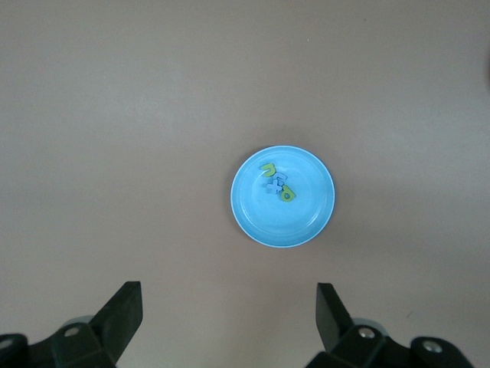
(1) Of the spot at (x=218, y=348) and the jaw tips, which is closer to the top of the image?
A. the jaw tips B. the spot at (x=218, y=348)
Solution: A
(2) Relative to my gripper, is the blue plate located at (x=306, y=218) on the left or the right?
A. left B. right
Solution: B
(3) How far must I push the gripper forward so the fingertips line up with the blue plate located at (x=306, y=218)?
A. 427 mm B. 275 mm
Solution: A
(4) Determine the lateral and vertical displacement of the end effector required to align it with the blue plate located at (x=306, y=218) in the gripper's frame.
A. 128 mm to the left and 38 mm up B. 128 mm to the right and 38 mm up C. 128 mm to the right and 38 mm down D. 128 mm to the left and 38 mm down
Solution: C
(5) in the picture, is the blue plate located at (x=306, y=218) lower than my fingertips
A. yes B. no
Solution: B
